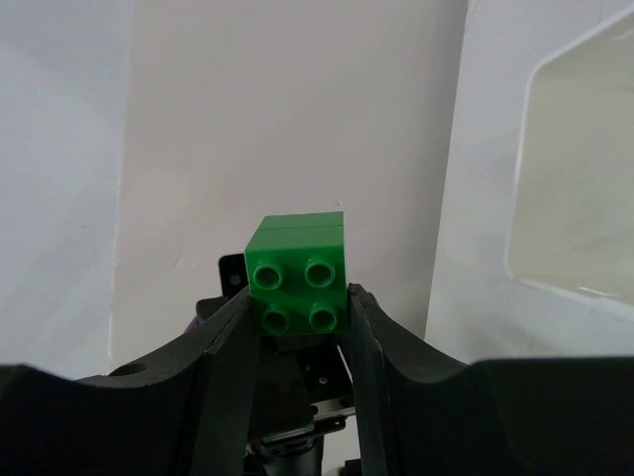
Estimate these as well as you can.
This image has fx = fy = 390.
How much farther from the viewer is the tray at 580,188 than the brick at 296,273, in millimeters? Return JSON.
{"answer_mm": 137}
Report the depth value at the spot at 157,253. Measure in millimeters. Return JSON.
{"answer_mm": 679}
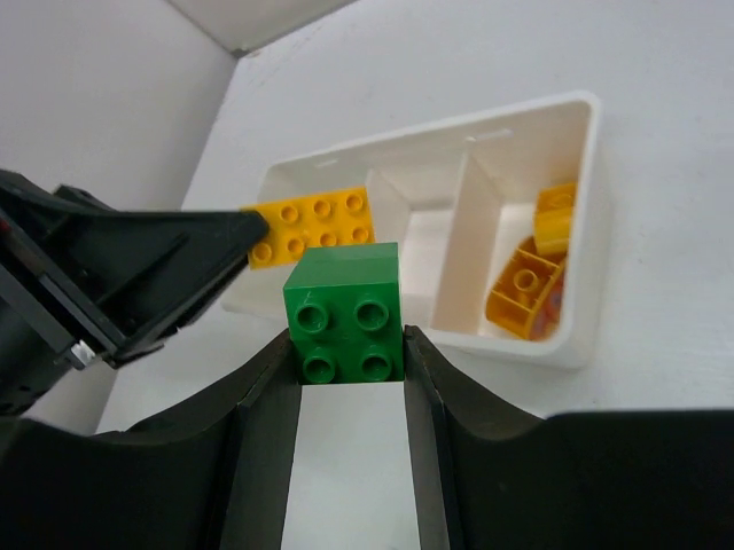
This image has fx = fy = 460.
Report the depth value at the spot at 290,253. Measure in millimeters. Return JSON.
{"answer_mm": 215}
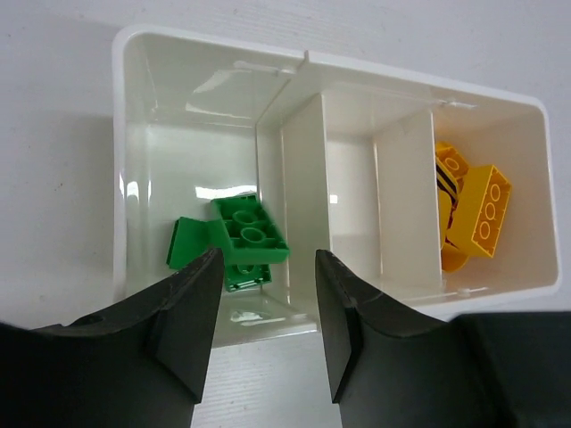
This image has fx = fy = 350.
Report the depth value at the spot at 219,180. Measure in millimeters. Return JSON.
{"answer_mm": 248}
